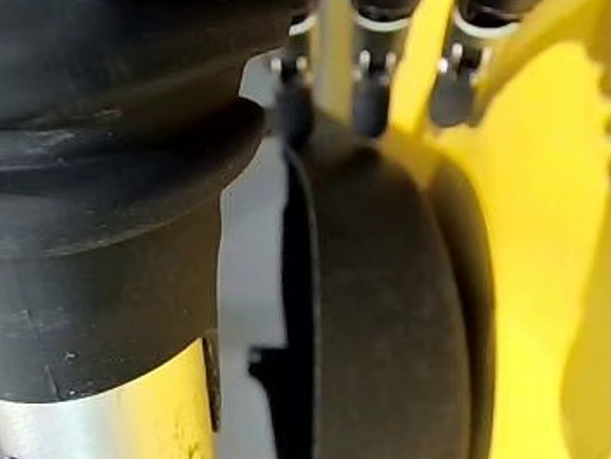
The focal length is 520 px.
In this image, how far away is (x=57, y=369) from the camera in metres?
0.073

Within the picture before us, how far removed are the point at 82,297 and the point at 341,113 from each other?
178 millimetres

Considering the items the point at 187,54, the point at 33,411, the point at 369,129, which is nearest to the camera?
the point at 187,54

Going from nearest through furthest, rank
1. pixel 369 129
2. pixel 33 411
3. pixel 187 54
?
pixel 187 54 < pixel 33 411 < pixel 369 129

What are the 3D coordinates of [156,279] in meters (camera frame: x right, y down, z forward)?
(-0.020, 0.007, 0.071)

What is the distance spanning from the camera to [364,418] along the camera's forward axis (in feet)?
0.661

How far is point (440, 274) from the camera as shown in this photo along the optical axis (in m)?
0.220

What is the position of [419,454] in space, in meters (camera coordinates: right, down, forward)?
(0.044, 0.086, 0.208)

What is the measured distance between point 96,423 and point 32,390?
12 mm

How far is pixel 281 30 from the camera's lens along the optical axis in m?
0.069

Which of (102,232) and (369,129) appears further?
(369,129)

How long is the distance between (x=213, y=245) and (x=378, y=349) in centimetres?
14.2

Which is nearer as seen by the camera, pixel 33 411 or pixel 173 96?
pixel 173 96

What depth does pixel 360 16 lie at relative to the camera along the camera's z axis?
0.133 metres

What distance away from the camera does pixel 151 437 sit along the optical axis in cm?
8.8

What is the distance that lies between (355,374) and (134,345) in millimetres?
139

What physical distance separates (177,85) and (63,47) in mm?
12

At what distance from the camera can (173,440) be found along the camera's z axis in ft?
0.300

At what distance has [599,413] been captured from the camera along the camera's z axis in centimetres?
18.2

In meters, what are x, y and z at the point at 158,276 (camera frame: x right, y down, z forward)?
(-0.020, 0.006, 0.071)

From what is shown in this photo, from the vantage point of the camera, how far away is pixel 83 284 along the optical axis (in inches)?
2.58
